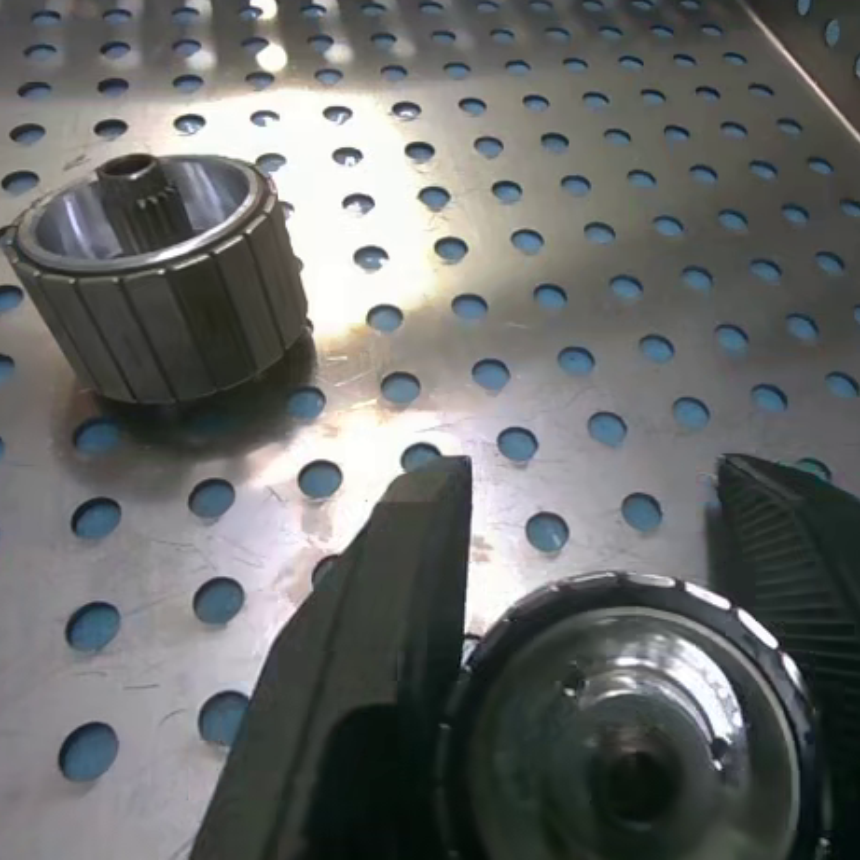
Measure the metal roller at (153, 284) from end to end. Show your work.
Real span ≈ 3.7 cm
Endpoints: (59, 341), (281, 209)
Span in pixels = √((281 − 59)² + (341 − 209)²) = 258 px
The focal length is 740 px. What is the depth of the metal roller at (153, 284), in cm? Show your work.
Distance from the camera = focal length × real span ÷ span in pixels = 740 × 3.7 ÷ 258 = 10.6 cm
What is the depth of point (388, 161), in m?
0.158
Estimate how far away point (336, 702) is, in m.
0.060
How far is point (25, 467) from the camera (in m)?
0.109
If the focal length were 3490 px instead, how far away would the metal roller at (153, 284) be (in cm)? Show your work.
Distance from the camera = focal length × real span ÷ span in pixels = 3490 × 3.7 ÷ 258 = 50.1 cm
